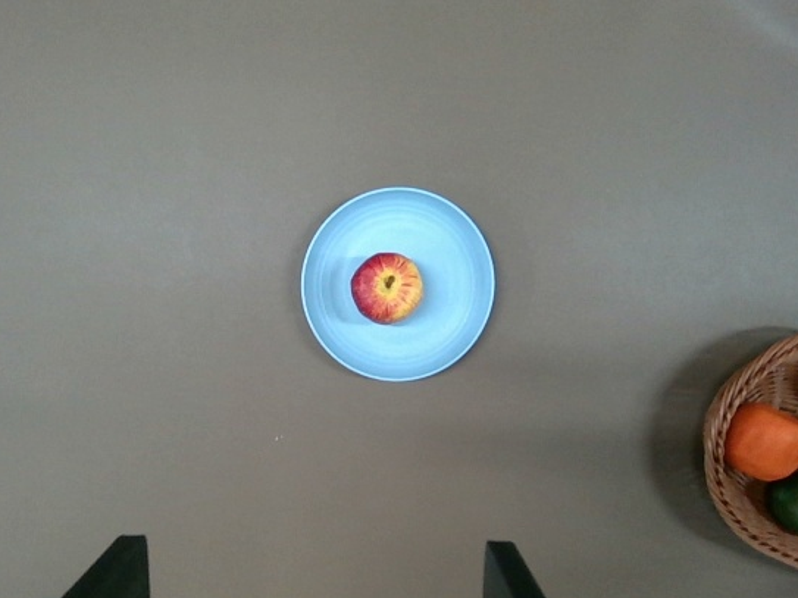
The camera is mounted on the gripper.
Q: Centered and lined up on top of the light blue plate at (x=415, y=224), would the small round red-and-yellow apple at (x=385, y=282) extend past both ends of it? Format: JSON
A: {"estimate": "no"}
Q: If a gripper is opened to exactly fit the small round red-and-yellow apple at (x=385, y=282) and then used on the light blue plate at (x=415, y=224), would the opening be too narrow or too wide? Format: JSON
A: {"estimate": "too narrow"}
